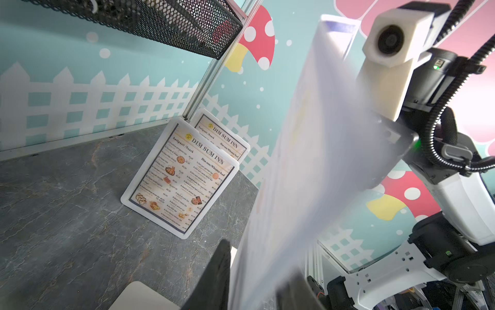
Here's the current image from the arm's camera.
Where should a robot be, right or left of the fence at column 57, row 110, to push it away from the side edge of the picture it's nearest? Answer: left
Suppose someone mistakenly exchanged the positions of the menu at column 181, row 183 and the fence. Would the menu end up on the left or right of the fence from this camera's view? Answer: left
